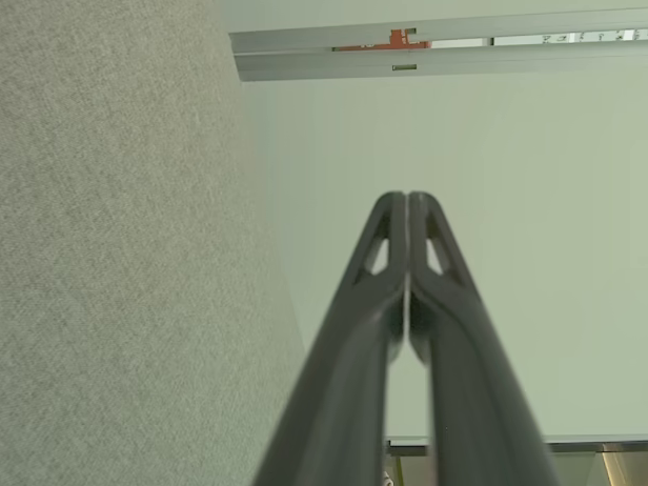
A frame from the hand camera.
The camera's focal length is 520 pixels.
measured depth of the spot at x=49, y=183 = 210 mm
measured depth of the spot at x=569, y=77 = 646 mm
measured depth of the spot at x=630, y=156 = 705 mm
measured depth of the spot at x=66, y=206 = 219 mm
